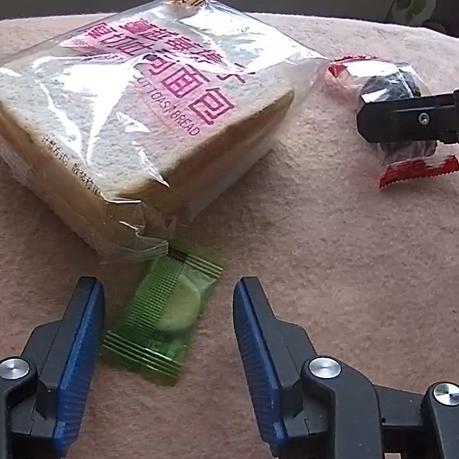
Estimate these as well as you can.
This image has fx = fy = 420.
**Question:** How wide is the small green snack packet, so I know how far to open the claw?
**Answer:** 2.1 cm

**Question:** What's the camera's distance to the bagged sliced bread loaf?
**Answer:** 12.7 cm

